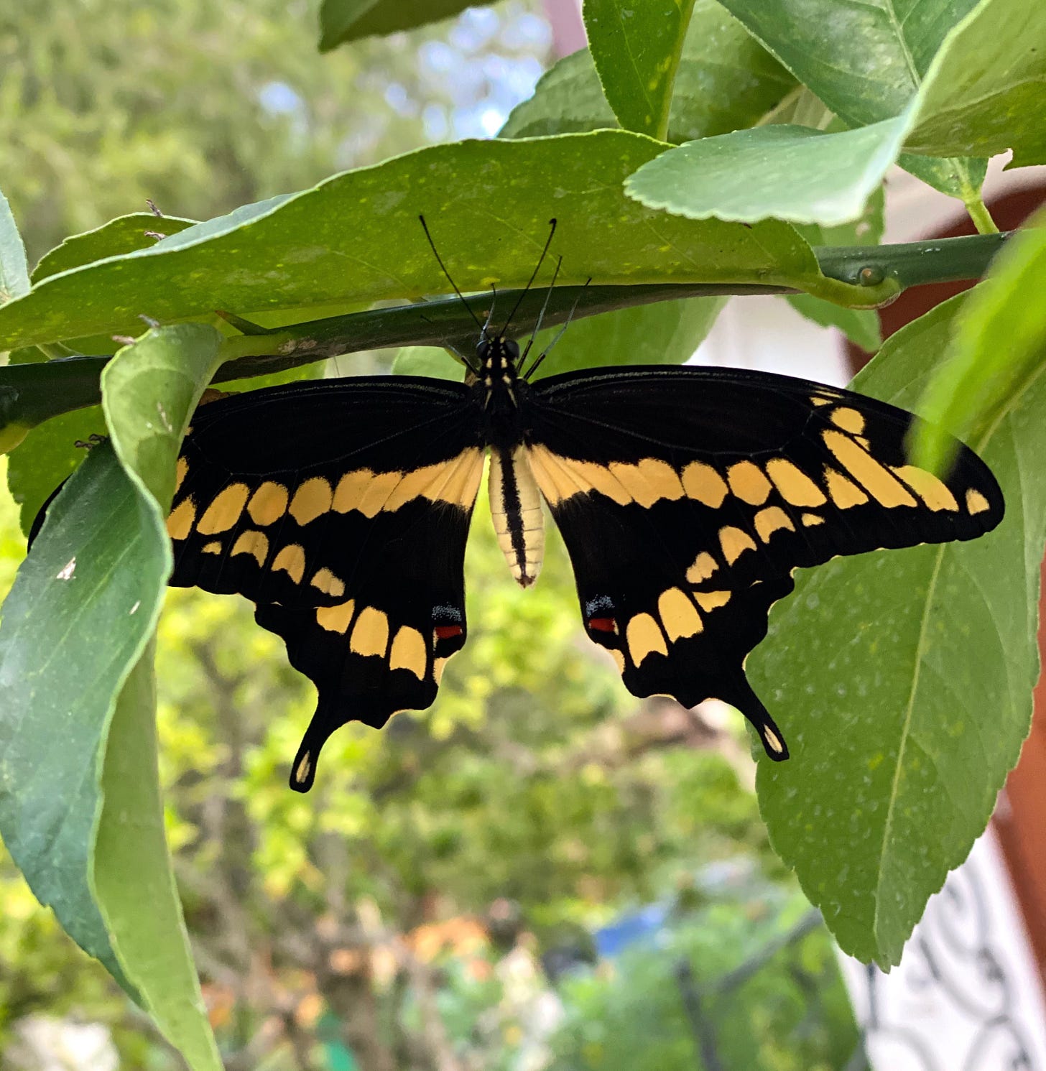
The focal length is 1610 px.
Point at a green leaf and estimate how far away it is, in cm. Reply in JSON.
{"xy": [903, 684], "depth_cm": 21.3}
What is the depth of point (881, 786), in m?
0.211
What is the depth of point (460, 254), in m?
0.179
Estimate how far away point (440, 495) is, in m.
0.249
